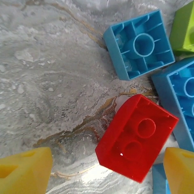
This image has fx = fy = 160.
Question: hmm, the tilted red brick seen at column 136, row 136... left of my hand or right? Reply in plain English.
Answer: That's right.

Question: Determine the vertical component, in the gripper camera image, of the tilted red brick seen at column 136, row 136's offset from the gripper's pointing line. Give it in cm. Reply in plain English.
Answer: Target offset 0.5cm up.

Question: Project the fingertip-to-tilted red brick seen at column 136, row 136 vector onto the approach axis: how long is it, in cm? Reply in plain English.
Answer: About 1.1cm.

